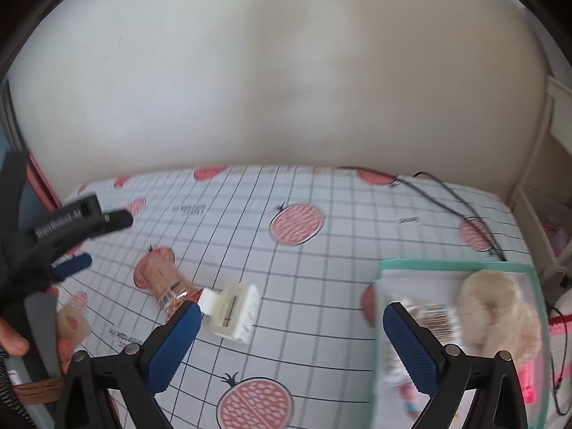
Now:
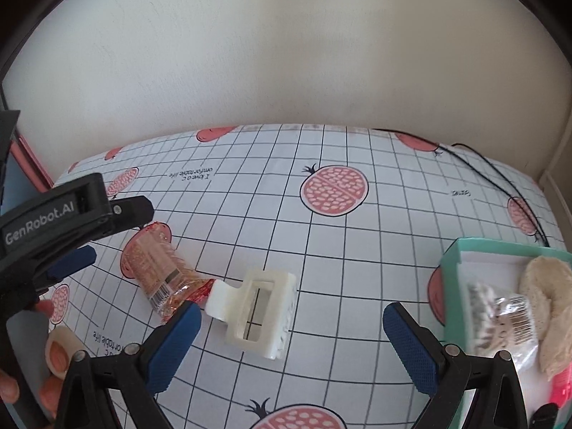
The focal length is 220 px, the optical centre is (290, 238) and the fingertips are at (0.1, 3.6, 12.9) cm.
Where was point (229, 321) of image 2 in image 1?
[212, 315]
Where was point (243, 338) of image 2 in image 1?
[221, 326]
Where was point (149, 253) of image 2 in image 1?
[158, 270]
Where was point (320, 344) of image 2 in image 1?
[275, 335]
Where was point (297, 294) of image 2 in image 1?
[260, 300]
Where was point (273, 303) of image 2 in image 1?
[239, 303]
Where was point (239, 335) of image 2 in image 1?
[218, 324]
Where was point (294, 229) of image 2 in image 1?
[262, 255]
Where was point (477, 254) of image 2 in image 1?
[405, 271]
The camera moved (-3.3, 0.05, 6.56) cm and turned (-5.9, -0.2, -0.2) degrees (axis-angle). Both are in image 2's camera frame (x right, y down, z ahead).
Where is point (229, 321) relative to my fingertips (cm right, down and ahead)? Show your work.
In image 1: (212, 315)
Lens distortion: too large to triangulate
Depth ≈ 12.2 cm
Right of the camera ≈ -3.7 cm
Down from the camera ≈ 5.0 cm
From the fingertips = (right, down, depth) - fingertips = (-3.7, 5.0, 12.2) - (0.1, 3.6, 12.9) = (-3.8, 1.4, -0.7) cm
Between the fingers? maybe
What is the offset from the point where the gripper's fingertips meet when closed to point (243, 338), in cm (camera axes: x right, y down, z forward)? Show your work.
In image 1: (221, 326)
Lens distortion: too large to triangulate
Depth ≈ 11.2 cm
Right of the camera ≈ -2.7 cm
Down from the camera ≈ 5.6 cm
From the fingertips = (right, down, depth) - fingertips = (-2.7, 5.6, 11.2) - (0.1, 3.6, 12.9) = (-2.8, 2.0, -1.7) cm
Between the fingers? maybe
